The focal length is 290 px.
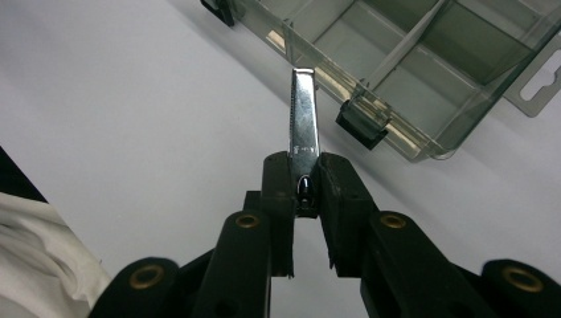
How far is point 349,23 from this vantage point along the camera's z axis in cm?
18.3

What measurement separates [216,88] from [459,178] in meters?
0.154

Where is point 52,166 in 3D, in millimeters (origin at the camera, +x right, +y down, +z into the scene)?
(-145, 5, 181)

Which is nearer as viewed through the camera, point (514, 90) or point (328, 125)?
point (514, 90)

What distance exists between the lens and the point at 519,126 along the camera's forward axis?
0.537 ft

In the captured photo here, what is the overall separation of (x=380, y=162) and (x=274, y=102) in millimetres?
72

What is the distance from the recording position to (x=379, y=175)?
0.165 metres

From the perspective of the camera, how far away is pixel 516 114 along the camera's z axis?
6.50 inches

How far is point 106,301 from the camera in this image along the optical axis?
0.161 ft

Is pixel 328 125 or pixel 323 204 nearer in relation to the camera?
pixel 323 204

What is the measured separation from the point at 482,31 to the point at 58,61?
256mm

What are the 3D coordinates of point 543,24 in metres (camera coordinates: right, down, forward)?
(0.158, -0.080, 0.172)

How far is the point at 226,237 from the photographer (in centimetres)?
6.2

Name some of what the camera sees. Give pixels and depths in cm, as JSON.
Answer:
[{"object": "flat metal strip", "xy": [303, 119], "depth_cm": 8.9}, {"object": "black latch", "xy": [360, 123], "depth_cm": 14.6}, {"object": "box", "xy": [424, 73], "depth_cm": 17.3}]

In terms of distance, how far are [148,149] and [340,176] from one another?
0.139 meters

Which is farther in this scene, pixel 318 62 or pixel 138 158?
pixel 138 158

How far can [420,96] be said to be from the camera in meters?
0.170

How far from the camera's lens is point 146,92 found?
0.186m
